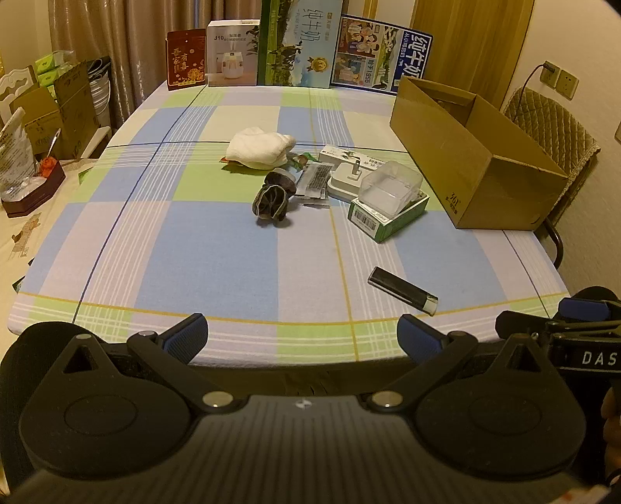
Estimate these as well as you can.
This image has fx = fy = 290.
(1) From the camera's point of view, is the small grey packet near <316, 178> or the table near <217, 248> farther away?
Solution: small grey packet
(2) Depth check: is the point at <272, 473> in front of the white plug near <352, 176> from the camera's point of view? Return a boolean.
Solution: true
(3) Are the camera and the green box near <388, 216> separated by more than 0.73 metres? Return a boolean.
Solution: false
(4) Can you measure the table near <217, 248> to the point at <338, 302>, in meters? Digits only.
Solution: 0.148
(5) I want the depth gap: how far behind the point at <338, 302> is the white carton near <342, 153>, in meters? Digits only.
Solution: 0.160
(6) What is the true 3D distance from the white carton near <342, 153> to the green box near <388, 216>, in meters? Digits only.
Solution: 0.163
(7) Quick one: depth of the dark scrunchie near <271, 202>, in meters? Digits only.
Solution: 0.332
(8) what depth is the point at <328, 91> at
Use meters. Digits only.
Solution: 0.714
